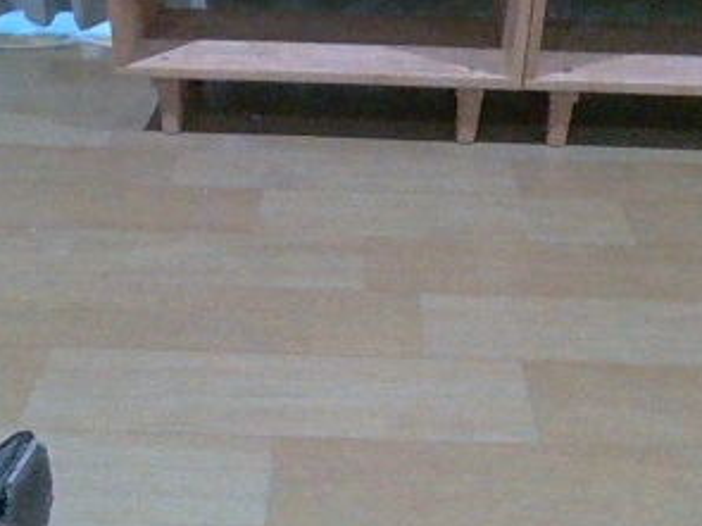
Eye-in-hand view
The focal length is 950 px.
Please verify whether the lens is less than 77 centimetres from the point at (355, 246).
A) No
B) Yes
A
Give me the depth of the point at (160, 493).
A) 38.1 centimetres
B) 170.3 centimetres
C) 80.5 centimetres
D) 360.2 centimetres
C
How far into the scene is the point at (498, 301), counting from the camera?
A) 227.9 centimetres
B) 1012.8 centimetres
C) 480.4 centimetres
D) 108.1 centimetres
D
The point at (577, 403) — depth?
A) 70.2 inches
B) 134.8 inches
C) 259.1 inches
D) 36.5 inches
D
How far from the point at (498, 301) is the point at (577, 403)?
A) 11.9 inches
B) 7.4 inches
B
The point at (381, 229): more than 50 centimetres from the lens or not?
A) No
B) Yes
B
